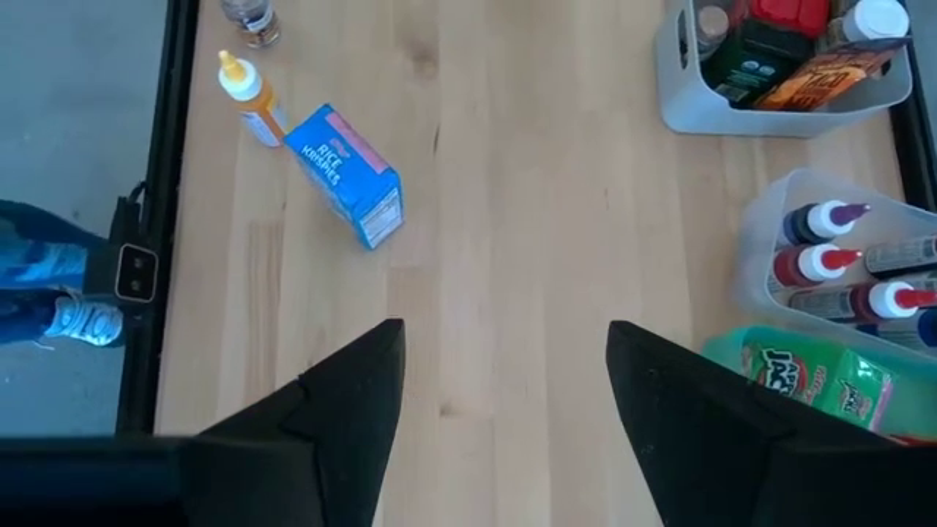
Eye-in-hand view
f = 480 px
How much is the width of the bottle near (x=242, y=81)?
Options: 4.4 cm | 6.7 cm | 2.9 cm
2.9 cm
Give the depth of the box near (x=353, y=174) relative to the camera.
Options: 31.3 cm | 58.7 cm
31.3 cm
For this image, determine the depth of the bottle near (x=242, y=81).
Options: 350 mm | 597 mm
350 mm
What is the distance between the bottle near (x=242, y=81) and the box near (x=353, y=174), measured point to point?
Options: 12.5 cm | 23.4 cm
12.5 cm
